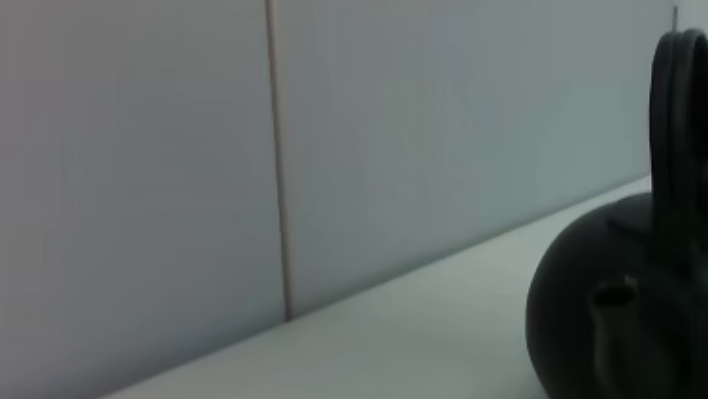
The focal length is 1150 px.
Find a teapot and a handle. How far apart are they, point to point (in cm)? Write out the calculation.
Teapot: pixel (707, 331), depth ≈ 39.2 cm
Handle: pixel (688, 123), depth ≈ 39.1 cm
Difference in the image plane ≈ 7.1 cm
Depth difference = 39.2 − 39.1 = 0.1 cm
Distance = √(difference in the image plane² + depth difference²) = √(7.1² + 0.1²) = 7.1 cm
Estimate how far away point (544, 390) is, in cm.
45.0
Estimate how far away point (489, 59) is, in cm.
67.3
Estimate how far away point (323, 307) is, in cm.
60.5
